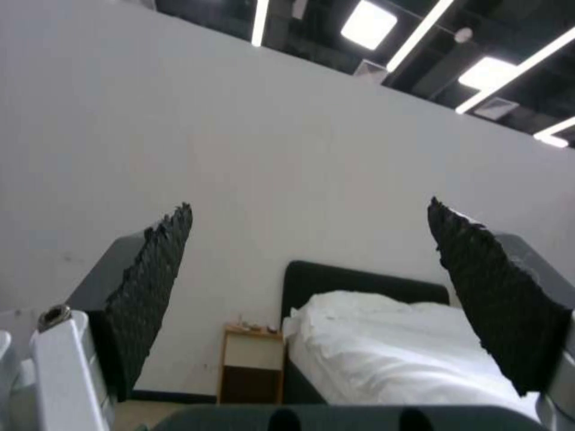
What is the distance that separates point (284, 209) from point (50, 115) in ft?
5.68

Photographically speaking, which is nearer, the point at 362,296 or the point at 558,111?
the point at 362,296

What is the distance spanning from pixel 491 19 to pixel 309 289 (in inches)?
176.67

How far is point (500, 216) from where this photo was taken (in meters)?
2.89

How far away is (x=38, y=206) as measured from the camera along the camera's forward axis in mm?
1989

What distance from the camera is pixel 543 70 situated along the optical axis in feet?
17.42

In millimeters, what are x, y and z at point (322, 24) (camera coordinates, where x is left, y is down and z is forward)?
(-570, -2274, 4714)

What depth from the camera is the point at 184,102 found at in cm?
226.2

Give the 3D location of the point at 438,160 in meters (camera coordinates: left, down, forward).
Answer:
(-1.445, -0.376, 2.789)

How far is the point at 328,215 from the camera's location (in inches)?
96.94

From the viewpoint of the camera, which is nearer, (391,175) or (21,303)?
(21,303)

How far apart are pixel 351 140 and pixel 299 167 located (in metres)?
0.53

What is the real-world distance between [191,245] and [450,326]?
181.2cm

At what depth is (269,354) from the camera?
189.2 centimetres

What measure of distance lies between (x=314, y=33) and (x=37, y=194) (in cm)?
415.0

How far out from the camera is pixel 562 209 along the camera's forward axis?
307.5cm

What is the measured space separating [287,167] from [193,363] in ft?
4.31

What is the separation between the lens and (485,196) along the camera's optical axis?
9.430ft

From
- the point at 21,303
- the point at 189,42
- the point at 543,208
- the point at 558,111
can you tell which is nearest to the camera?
the point at 21,303

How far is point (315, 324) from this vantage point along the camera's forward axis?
1.56 meters

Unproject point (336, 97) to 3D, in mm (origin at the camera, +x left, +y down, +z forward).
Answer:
(-434, -769, 2588)

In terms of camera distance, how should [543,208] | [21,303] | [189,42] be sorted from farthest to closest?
[543,208], [189,42], [21,303]

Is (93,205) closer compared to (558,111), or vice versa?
(93,205)
